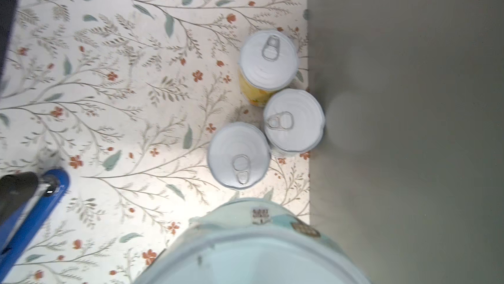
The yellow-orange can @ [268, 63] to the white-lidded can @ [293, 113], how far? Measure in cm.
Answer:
6.7 centimeters.
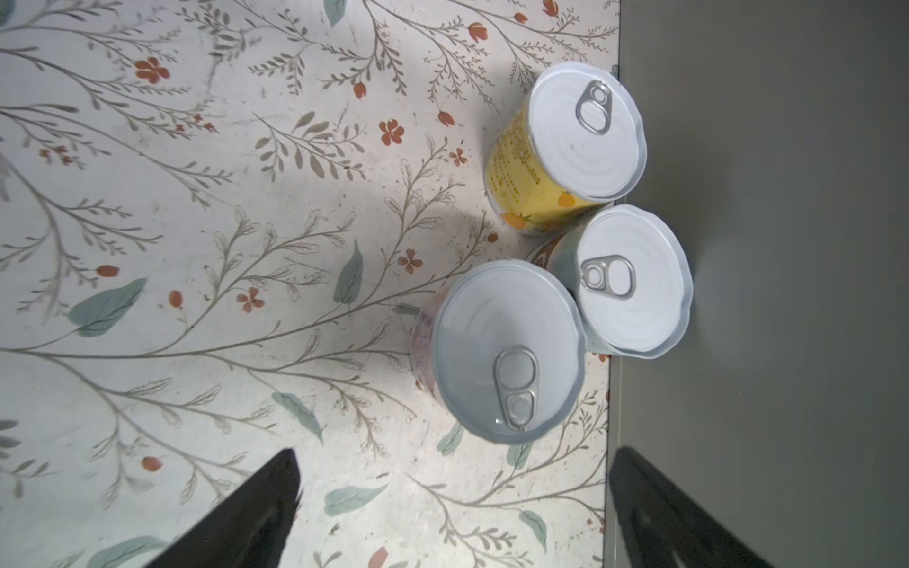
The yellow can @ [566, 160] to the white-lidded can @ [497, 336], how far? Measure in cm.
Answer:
9.4 centimeters.
